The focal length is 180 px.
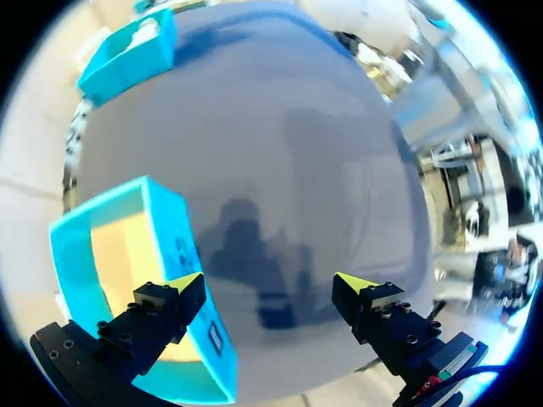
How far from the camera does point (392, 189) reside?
387 mm

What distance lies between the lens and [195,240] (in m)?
0.312

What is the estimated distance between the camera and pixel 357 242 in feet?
1.168

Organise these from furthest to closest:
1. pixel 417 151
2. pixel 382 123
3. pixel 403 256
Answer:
pixel 417 151 → pixel 382 123 → pixel 403 256

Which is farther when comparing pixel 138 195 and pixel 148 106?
pixel 148 106

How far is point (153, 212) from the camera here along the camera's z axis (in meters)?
0.182

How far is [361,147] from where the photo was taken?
0.387m

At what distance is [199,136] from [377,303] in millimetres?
389

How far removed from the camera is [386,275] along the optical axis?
0.358 m

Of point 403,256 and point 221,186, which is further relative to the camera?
point 403,256

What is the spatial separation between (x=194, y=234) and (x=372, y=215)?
38.5cm

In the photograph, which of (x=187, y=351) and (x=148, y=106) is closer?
(x=187, y=351)

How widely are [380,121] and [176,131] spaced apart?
1.791 feet

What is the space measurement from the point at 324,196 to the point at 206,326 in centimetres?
32.3

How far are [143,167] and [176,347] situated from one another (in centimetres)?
40.6

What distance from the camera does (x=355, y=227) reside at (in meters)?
0.359

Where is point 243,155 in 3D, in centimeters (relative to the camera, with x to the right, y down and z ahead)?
(-5.3, -10.3, 34.4)

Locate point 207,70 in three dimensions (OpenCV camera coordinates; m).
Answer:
(-0.170, -0.371, 0.361)

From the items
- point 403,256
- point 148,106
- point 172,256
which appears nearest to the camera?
point 172,256

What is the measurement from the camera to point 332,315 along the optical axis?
12.99 inches

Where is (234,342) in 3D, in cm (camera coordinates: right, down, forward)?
(-7.5, 28.6, 29.5)

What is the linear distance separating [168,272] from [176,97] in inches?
15.76

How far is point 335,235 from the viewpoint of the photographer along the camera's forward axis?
1.150 feet
